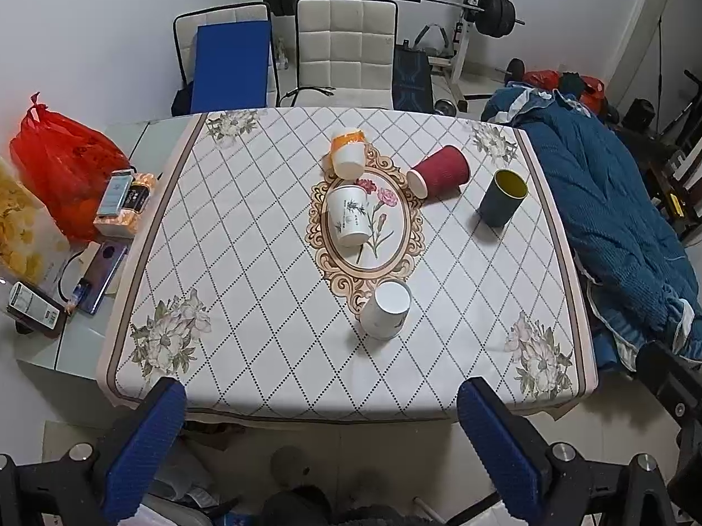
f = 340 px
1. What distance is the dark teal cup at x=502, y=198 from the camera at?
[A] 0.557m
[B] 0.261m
A
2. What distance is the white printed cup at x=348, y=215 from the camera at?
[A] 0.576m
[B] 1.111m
A
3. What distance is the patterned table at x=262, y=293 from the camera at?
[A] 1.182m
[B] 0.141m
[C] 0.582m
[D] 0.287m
C
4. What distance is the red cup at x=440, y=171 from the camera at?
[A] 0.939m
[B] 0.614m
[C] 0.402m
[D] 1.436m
B
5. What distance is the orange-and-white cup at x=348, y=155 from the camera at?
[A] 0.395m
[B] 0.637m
B
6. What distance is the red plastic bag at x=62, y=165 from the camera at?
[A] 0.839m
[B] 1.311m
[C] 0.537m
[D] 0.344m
C
